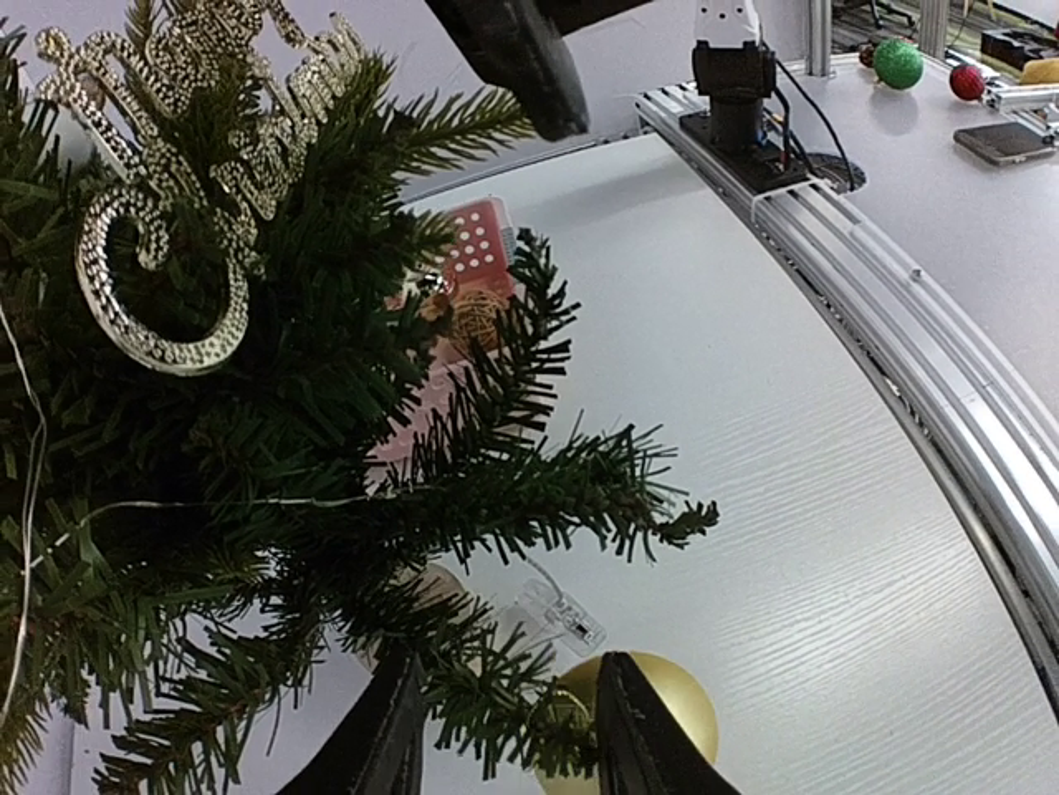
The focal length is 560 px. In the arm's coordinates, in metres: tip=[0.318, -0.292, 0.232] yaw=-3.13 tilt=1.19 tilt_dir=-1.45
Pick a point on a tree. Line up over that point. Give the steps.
Tree: at (207, 501)
Where the gripper would land: (628, 757)
Error right in the picture ≈ -0.049 m
Error up in the picture ≈ 0.024 m
Picture right, in the arm's axes = (cos(yaw), sin(yaw)) = (cos(-3.13), sin(-3.13)) = (-1.000, -0.012)
Picture up, in the arm's axes = (-sin(yaw), cos(yaw)) = (0.012, -1.000)
Move = error right × picture right + error up × picture up = -0.049 × (-1.000, -0.012) + 0.024 × (0.012, -1.000) = (0.049, -0.023) m
Goal = tip + move = (0.318, -0.292) + (0.049, -0.023) = (0.367, -0.315) m
Distance to move = √(0.049² + (-0.023)²) = 0.054 m
Lined up to begin with (within 0.02 m)? 0.054 ≥ 0.02, so no
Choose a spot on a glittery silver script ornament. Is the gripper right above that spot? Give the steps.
Glittery silver script ornament: at (177, 65)
Where the gripper would land: (628, 757)
Error right in the picture ≈ -0.036 m
Error up in the picture ≈ 0.074 m
Picture right, in the arm's axes = (cos(yaw), sin(yaw)) = (cos(-3.13), sin(-3.13)) = (-1.000, -0.012)
Picture up, in the arm's axes = (-sin(yaw), cos(yaw)) = (0.012, -1.000)
Move = error right × picture right + error up × picture up = -0.036 × (-1.000, -0.012) + 0.074 × (0.012, -1.000) = (0.037, -0.074) m
Goal = tip + move = (0.318, -0.292) + (0.037, -0.074) = (0.355, -0.366) m
Distance to move = √(0.037² + (-0.074)²) = 0.083 m
Lined up (within 0.02 m)? 0.083 ≥ 0.02, so no
